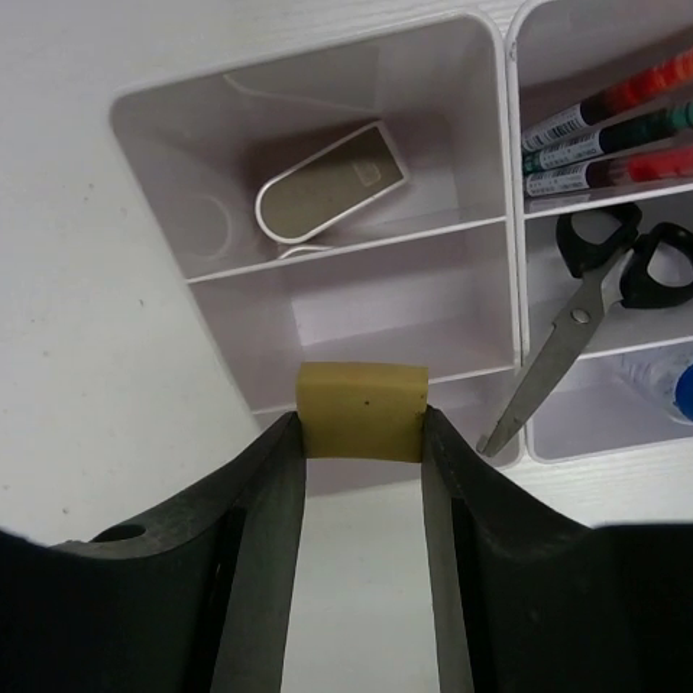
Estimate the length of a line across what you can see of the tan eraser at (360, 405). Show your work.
True size ≈ 2.6 cm
Endpoints: (359, 459), (362, 363)
Size in pixels = √((362 - 359)² + (459 - 363)²) = 96 px
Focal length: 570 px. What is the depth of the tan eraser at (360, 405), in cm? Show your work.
Depth = focal length · true size / size in pixels = 570 · 2.6 / 96 = 15.4 cm
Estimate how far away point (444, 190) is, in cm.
25.8
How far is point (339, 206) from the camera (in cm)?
22.8
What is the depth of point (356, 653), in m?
0.334
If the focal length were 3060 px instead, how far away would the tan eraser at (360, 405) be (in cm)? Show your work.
Depth = focal length · true size / size in pixels = 3060 · 2.6 / 96 = 82.9 cm
